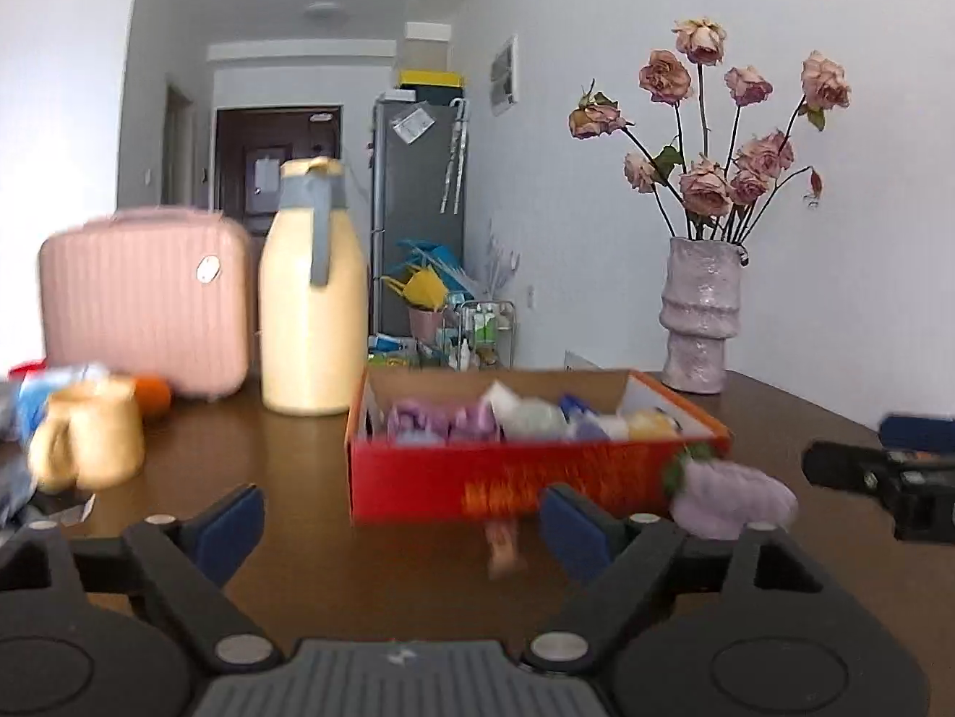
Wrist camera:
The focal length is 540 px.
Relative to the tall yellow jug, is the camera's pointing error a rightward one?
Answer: Yes.
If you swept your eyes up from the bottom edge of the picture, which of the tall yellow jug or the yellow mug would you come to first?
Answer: The yellow mug.
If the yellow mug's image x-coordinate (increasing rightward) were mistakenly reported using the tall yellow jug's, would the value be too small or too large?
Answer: Too large.
